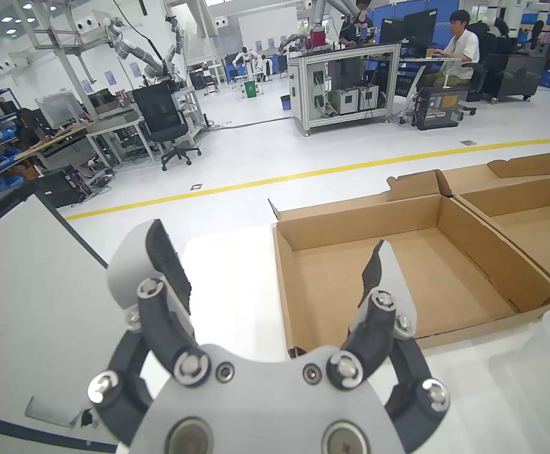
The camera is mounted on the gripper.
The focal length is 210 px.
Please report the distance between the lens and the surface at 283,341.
296 millimetres.
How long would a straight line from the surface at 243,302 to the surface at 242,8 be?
6982 millimetres.
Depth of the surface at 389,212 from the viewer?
378 millimetres.
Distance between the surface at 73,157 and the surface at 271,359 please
4246 millimetres.
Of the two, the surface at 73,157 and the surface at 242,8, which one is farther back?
The surface at 242,8.
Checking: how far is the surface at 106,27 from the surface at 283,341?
4290 millimetres.
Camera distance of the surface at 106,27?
2488 millimetres.
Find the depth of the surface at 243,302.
354 millimetres.
